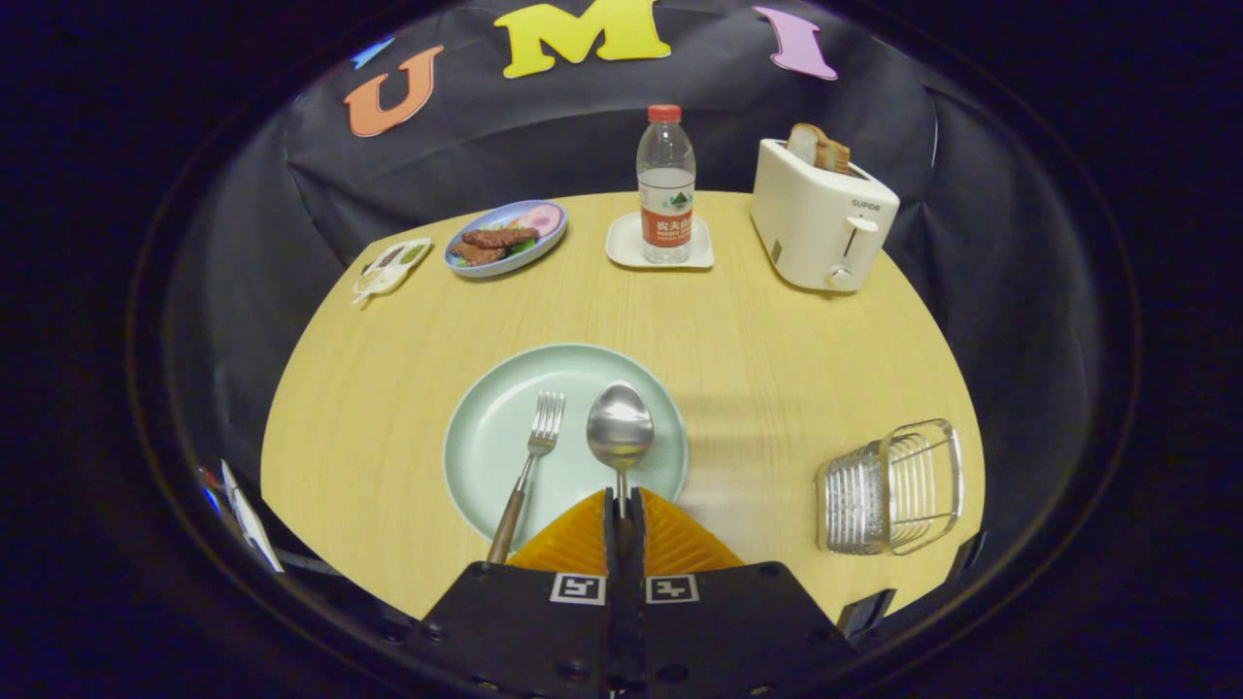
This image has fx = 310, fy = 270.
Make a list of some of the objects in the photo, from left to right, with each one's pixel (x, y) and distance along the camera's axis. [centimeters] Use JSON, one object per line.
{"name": "brown cooked meat", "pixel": [474, 255], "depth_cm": 38.7}
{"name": "light green plate", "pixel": [485, 452], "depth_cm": 24.2}
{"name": "brown cooked meat", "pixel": [504, 238], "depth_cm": 39.9}
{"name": "fork with wooden handle", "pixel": [546, 426], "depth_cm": 25.7}
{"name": "white square tray", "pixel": [623, 239], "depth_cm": 42.0}
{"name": "plastic water bottle", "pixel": [665, 160], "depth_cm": 24.6}
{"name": "white toaster", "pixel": [819, 228], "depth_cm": 25.1}

